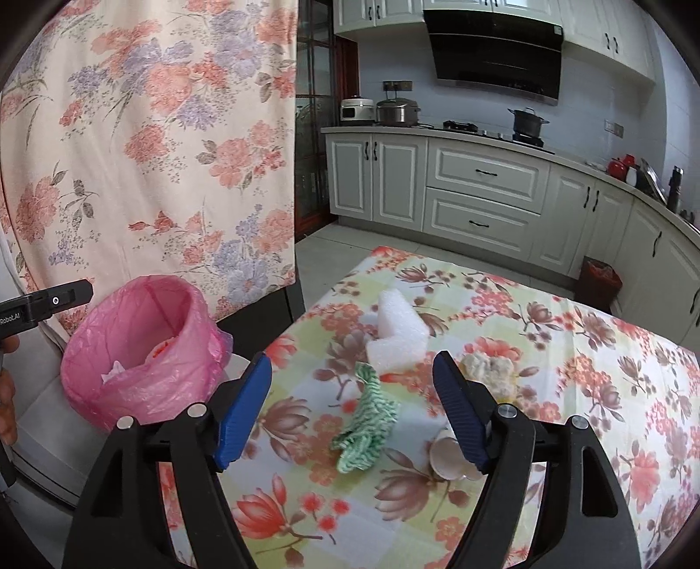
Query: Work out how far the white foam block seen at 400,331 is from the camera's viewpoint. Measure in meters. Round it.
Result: Approximately 0.27 m.
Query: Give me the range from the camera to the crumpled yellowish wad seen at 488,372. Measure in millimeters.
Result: Roughly 242 mm.
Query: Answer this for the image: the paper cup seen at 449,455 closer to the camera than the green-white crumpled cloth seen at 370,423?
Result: Yes.
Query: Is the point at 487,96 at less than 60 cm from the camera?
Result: No.
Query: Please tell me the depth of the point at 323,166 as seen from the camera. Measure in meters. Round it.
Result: It's about 2.05 m away.
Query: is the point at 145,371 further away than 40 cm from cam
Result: No.
